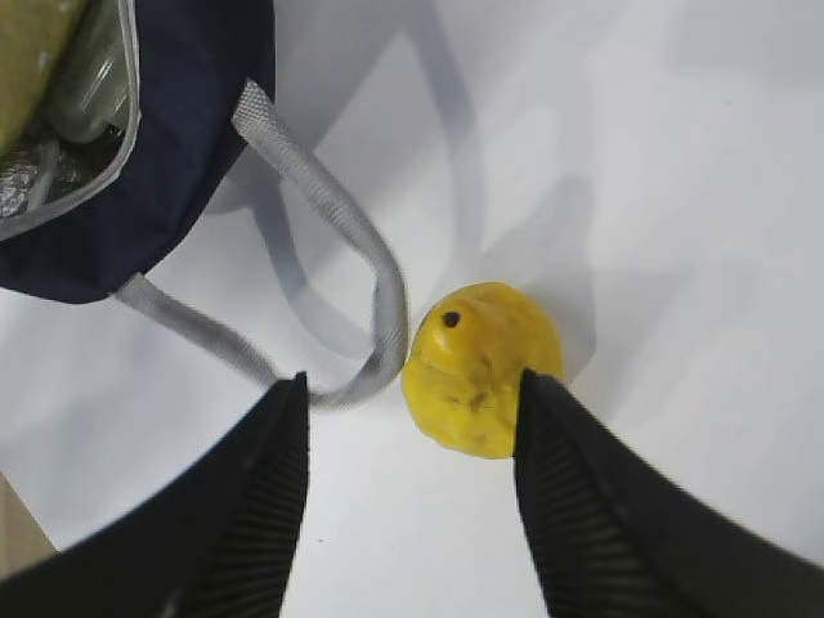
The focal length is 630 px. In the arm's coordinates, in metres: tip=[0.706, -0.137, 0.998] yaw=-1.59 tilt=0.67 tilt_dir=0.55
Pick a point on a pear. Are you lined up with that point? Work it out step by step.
Pear: pixel (483, 367)
Spot straight below the gripper: (562, 384)
Gap right in the picture ≈ -0.019 m
Gap up in the picture ≈ 0.009 m
Picture right, in the arm's axes = (cos(yaw), sin(yaw)) = (cos(-1.59), sin(-1.59)) = (-0.019, -1.000)
Picture up, in the arm's axes = (-sin(yaw), cos(yaw)) = (1.000, -0.019)
Move = gap right × picture right + gap up × picture up = -0.019 × (-0.019, -1.000) + 0.009 × (1.000, -0.019) = (0.009, 0.019) m
New position = tip + move = (0.706, -0.137) + (0.009, 0.019) = (0.715, -0.118) m
Distance to move = √(0.009² + 0.019²) = 0.021 m
Lined up (within 0.02 m)? 0.021 ≥ 0.02, so no
